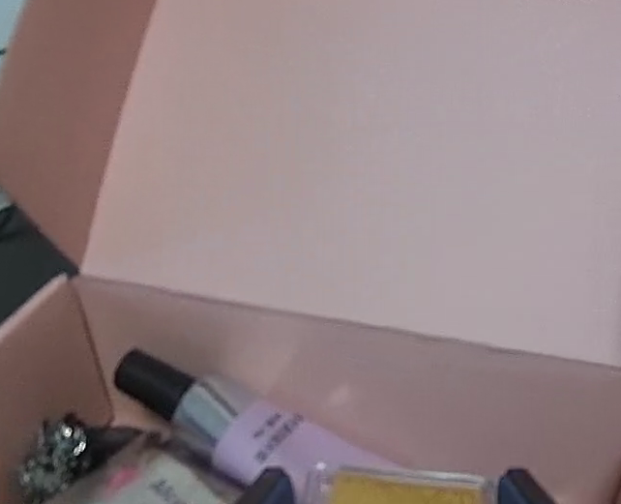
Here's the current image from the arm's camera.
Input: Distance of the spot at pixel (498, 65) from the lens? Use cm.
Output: 18.2 centimetres or so.
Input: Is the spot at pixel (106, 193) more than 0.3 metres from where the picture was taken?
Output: No
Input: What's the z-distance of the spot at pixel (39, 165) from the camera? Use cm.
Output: About 18.7 centimetres.
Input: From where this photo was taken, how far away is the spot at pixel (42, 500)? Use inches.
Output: Estimated at 7.1 inches.
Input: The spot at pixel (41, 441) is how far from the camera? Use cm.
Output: I'd say 19.3 centimetres.
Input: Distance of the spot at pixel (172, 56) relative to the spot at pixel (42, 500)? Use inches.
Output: It comes to 5.3 inches.
